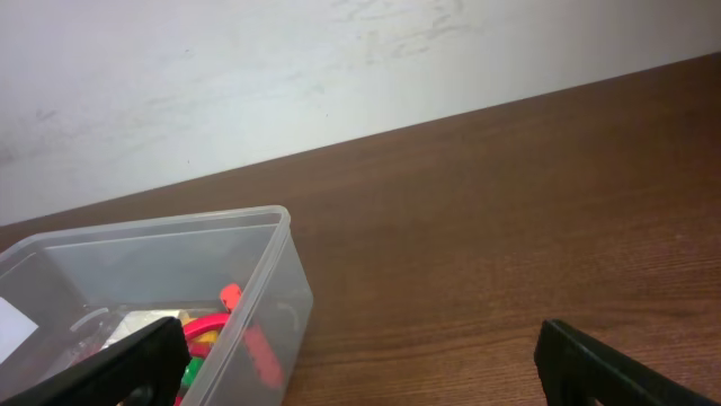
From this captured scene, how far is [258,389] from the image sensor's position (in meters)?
0.23

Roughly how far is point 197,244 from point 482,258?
0.26 m

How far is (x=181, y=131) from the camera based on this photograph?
61.8 cm

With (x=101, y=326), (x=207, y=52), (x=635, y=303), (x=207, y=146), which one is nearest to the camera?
(x=635, y=303)

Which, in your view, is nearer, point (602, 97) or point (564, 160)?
point (564, 160)

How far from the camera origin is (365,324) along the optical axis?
30.4cm

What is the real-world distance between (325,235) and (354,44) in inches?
11.85

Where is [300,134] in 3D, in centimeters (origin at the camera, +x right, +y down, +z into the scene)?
(-9.6, -11.3, 62.0)

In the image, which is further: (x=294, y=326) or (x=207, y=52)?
(x=207, y=52)

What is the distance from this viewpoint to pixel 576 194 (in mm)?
368

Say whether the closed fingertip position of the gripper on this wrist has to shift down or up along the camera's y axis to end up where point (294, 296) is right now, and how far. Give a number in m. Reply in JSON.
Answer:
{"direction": "down", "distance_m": 0.040}

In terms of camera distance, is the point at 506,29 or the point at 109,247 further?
the point at 506,29

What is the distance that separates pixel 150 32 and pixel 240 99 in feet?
0.51

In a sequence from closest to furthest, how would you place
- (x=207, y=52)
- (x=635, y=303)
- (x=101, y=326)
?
(x=635, y=303) → (x=101, y=326) → (x=207, y=52)

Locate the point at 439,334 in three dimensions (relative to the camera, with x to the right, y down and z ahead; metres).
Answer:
(0.063, 0.101, 0.278)

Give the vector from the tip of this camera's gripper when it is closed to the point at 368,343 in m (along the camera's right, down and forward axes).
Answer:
(0.009, 0.077, 0.193)

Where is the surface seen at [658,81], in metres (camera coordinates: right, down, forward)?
(0.432, -0.172, 0.519)

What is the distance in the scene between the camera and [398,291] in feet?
1.06

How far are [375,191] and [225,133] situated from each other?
30.5 cm

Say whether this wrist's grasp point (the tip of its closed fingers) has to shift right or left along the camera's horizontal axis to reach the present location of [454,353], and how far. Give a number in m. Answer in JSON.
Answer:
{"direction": "right", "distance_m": 0.070}

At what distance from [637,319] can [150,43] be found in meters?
0.66

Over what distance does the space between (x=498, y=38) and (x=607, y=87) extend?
0.18 meters

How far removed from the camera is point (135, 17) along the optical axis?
0.53m

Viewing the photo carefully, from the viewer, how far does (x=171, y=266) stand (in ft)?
1.16

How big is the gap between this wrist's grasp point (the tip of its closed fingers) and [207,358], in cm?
13.4

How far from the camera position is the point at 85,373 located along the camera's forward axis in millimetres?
64

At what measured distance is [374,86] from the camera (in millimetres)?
577
